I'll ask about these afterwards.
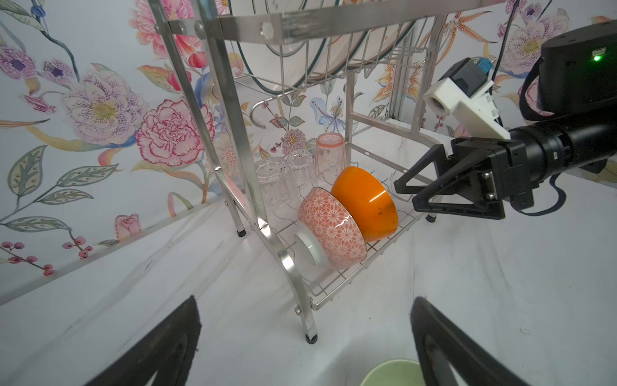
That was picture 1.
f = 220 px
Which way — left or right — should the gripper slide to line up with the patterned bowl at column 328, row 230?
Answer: right
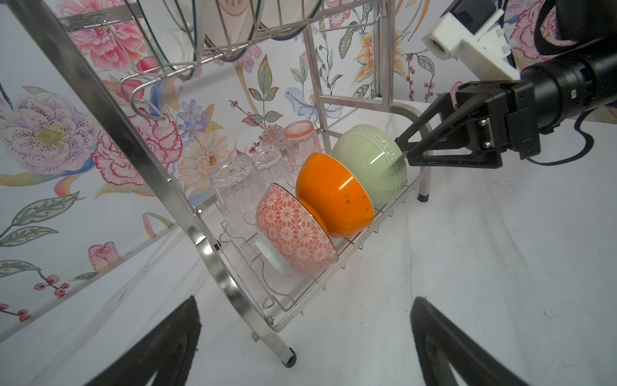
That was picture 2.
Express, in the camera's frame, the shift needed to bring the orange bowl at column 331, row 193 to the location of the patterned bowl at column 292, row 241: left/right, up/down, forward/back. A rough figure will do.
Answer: left by 41 millimetres, down by 44 millimetres, back by 26 millimetres
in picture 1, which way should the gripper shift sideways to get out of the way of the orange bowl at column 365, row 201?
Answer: left
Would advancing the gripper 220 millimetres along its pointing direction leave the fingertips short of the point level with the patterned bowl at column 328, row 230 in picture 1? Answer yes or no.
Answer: no
